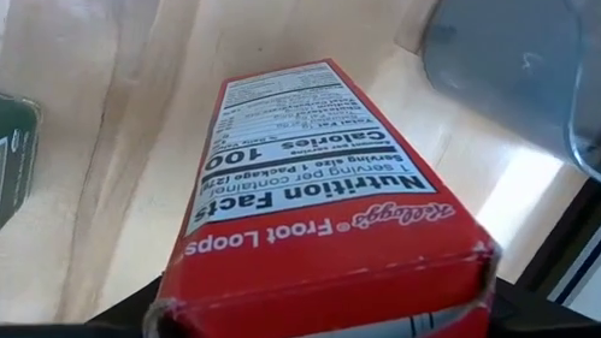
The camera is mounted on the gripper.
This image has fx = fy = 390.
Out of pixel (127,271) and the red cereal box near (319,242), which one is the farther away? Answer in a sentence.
Of pixel (127,271) and the red cereal box near (319,242), the one farther from the camera is pixel (127,271).
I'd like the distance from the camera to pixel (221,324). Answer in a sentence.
The estimated depth of pixel (221,324) from the camera is 4.4 cm.
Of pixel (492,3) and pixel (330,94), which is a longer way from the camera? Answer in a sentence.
Given pixel (492,3) and pixel (330,94), the farther one from the lens is pixel (492,3).
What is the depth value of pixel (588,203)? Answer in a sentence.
In this image, the depth of pixel (588,203) is roughly 21.4 cm.
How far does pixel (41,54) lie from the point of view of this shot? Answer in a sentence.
From the viewpoint of this photo, pixel (41,54) is 13.3 cm away.
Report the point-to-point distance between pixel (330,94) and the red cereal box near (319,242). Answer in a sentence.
Between pixel (330,94) and the red cereal box near (319,242), the distance is 6.0 cm.
